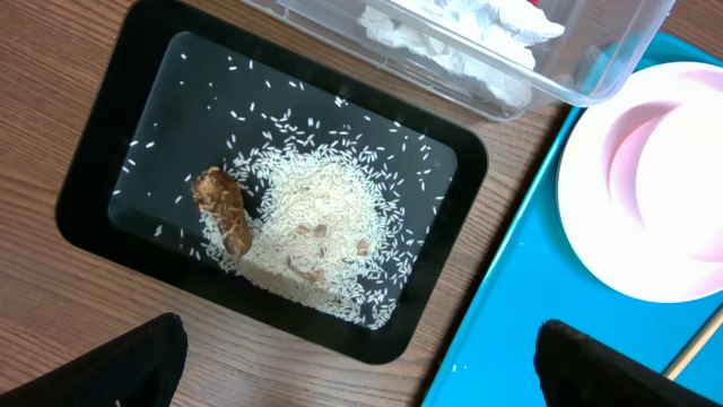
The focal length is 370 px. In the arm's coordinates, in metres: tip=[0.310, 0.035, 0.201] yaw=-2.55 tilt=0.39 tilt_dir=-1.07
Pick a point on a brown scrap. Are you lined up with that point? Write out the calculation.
Brown scrap: pixel (227, 209)
Where the gripper would land: (351, 229)
Offset right in the picture ≈ -0.090 m
Offset up in the picture ≈ 0.017 m
Picture right, in the arm's axes = (cos(yaw), sin(yaw)) = (cos(-2.55), sin(-2.55)) = (-0.830, -0.558)
Picture up, in the arm's axes = (-sin(yaw), cos(yaw)) = (0.558, -0.830)
Move = offset right × picture right + offset up × picture up = -0.090 × (-0.830, -0.558) + 0.017 × (0.558, -0.830) = (0.084, 0.036) m
Target = tip + move = (0.310, 0.035) + (0.084, 0.036) = (0.394, 0.071) m
Distance to move = √(0.084² + 0.036²) = 0.091 m
Lined up (within 0.02 m)? 0.091 ≥ 0.02, so no
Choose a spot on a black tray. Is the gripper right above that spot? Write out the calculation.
Black tray: pixel (103, 170)
Where the gripper would land: (351, 229)
Offset right in the picture ≈ -0.188 m
Offset up in the picture ≈ 0.044 m
Picture right, in the arm's axes = (cos(yaw), sin(yaw)) = (cos(-2.55), sin(-2.55)) = (-0.830, -0.558)
Picture up, in the arm's axes = (-sin(yaw), cos(yaw)) = (0.558, -0.830)
Move = offset right × picture right + offset up × picture up = -0.188 × (-0.830, -0.558) + 0.044 × (0.558, -0.830) = (0.181, 0.068) m
Target = tip + move = (0.310, 0.035) + (0.181, 0.068) = (0.491, 0.103) m
Distance to move = √(0.181² + 0.068²) = 0.193 m
Lined up (within 0.02 m)? 0.193 ≥ 0.02, so no
